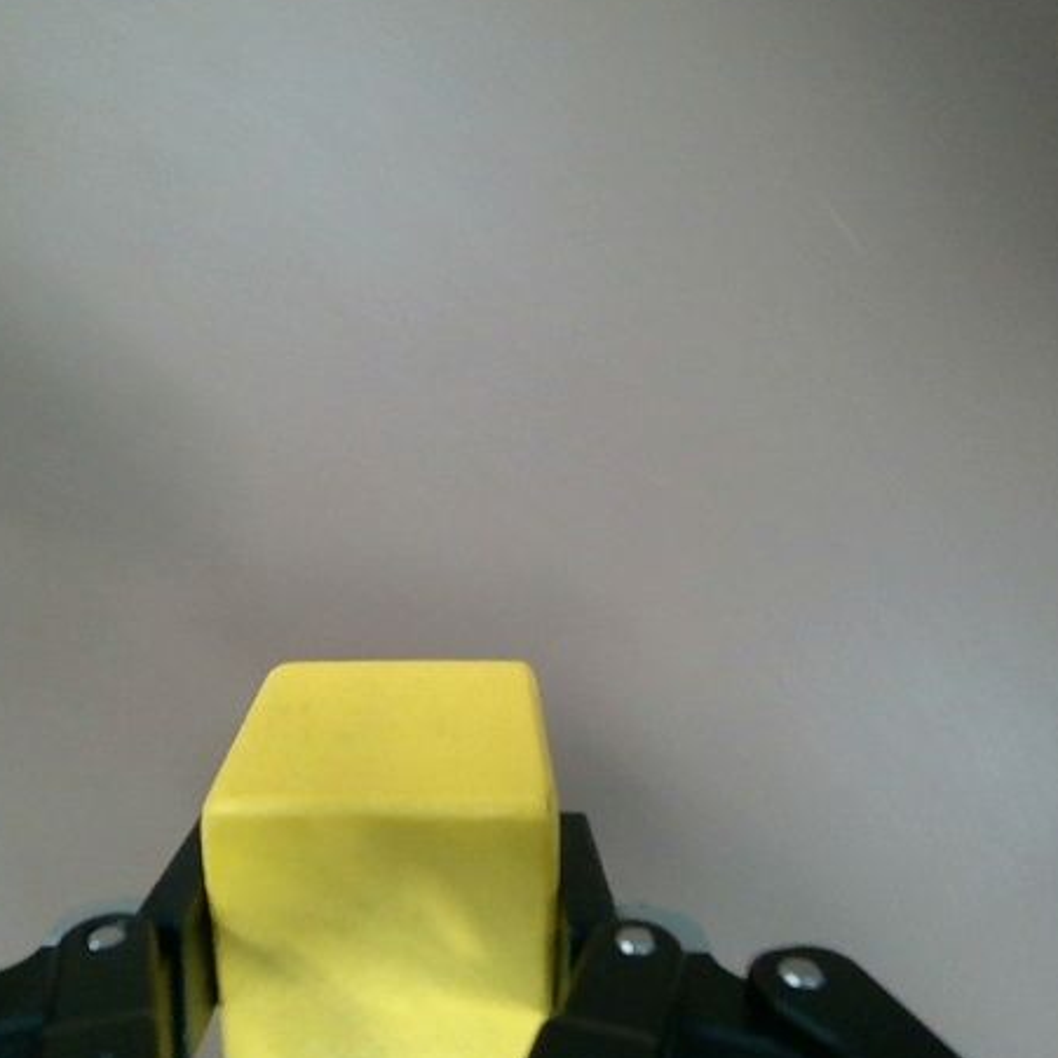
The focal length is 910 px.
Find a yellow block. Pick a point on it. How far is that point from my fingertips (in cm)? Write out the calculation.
Where the fingertips would meet: at (401, 862), depth ≈ 16.4 cm
Yellow block: at (378, 808), depth ≈ 12.4 cm
Ahead = object depth - fingertip depth = 12.4 - 16.4 = -4.0 cm
Right of the fingertips ≈ 0.0 cm
Down from the fingertips ≈ -2.2 cm
Straight-line distance = √(ahead² + right² + down²) = √((-4.0)² + 0.0² + (-2.2)²) = 4.6 cm
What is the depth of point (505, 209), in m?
0.308
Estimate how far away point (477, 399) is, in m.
0.315
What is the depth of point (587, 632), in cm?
32.5
